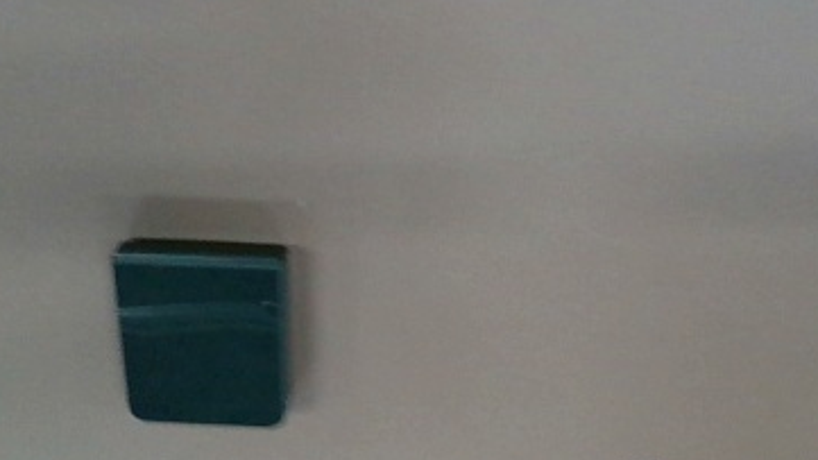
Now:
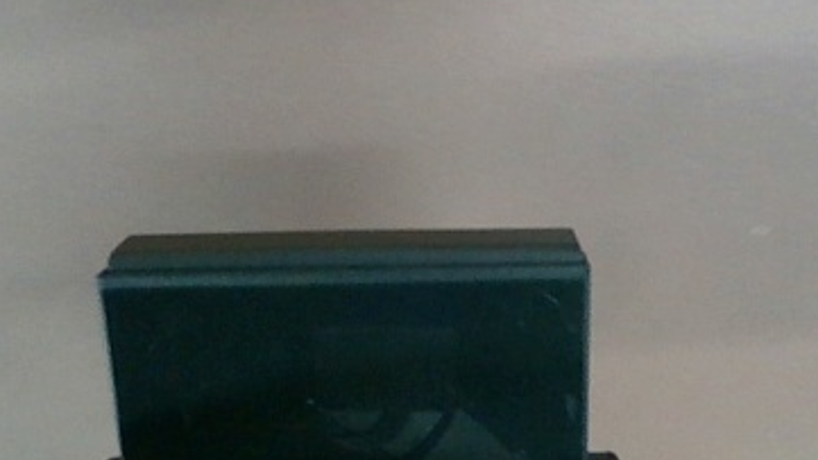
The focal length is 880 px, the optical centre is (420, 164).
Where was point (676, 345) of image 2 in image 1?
out of view
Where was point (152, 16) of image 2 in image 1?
[785, 10]
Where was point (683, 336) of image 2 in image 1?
out of view
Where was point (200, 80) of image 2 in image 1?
[800, 58]
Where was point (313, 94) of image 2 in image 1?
out of view
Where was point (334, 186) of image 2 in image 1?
out of view
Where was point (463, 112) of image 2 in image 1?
out of view
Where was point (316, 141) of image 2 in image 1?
out of view
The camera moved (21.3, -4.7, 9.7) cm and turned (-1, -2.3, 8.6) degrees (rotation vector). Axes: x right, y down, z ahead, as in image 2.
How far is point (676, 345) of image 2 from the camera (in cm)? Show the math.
In image 1: out of view, so can't triangulate
Depth by eye ~ 26.2 cm
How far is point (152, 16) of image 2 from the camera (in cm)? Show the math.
In image 1: (785, 10)
Lens distortion: small
Without the rotation = (785, 10) rotated by (1, 2.3, -8.6) degrees = (799, -65)
Disparity in x = 799 - 152 = 647 px
Pixels from centre = 799 - 420 = 379 px
Depth = (focal length * move right - pixels from centre * move ahead) / disparity = (880 * 21.3 - 379 * 9.7) / 647 = (18744 - 3676.3) / 647 = 15067.7 / 647 = 23.3 cm
